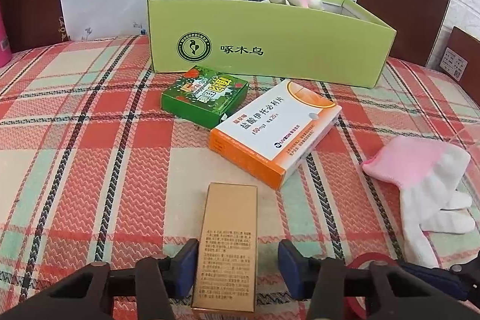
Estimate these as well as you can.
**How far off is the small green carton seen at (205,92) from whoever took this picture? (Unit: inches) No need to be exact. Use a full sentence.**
In this image, the depth of the small green carton seen at (205,92) is roughly 9 inches.

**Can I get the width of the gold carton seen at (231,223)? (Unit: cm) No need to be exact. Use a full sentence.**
Width-wise, the gold carton seen at (231,223) comes in at 3 centimeters.

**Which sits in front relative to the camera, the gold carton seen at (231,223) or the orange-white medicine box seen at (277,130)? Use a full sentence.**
Depth-wise, of the gold carton seen at (231,223) and the orange-white medicine box seen at (277,130), the nearer is the gold carton.

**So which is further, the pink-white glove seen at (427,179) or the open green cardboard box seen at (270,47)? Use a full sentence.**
For the pink-white glove seen at (427,179) versus the open green cardboard box seen at (270,47), the deeper object is the open green cardboard box.

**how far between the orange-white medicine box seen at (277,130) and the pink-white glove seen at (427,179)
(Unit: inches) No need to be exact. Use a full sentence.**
The vector from the orange-white medicine box seen at (277,130) to the pink-white glove seen at (427,179) has a length of 5 inches.

